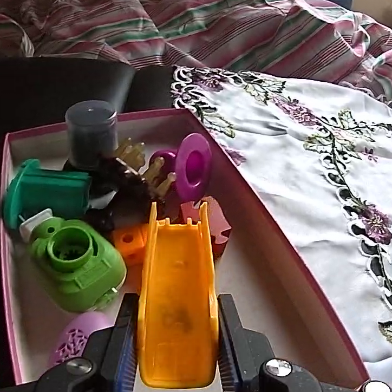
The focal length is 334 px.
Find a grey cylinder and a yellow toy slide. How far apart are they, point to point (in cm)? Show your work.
Grey cylinder: pixel (90, 131), depth ~ 24.7 cm
Yellow toy slide: pixel (177, 297), depth ~ 11.1 cm
Difference across the image ~ 11.4 cm
Depth difference = 24.7 - 11.1 = 13.6 cm
Distance = sqrt(difference across the image**2 + depth difference**2) = sqrt(11.4**2 + 13.6**2) = 17.7 cm
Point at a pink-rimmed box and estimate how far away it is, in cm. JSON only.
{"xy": [292, 253], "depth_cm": 22.5}
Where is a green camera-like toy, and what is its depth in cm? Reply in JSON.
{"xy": [77, 264], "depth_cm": 18.7}
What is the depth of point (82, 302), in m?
0.186
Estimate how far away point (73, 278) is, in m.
0.184
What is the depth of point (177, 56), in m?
0.639
